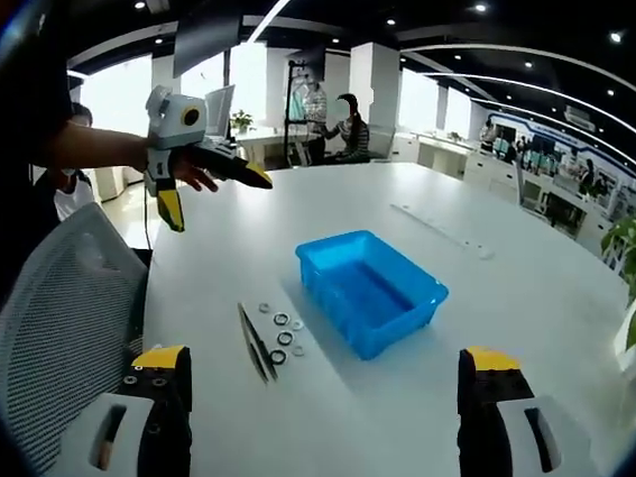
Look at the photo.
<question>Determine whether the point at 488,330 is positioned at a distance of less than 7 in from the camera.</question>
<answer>No.</answer>
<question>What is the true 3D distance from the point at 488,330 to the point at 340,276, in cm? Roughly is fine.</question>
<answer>It comes to 23 cm.</answer>
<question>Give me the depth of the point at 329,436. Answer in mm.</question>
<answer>It's roughly 148 mm from the lens.</answer>
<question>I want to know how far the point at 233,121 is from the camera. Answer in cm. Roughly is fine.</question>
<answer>280 cm from the camera.</answer>
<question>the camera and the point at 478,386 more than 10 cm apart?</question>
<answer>No.</answer>
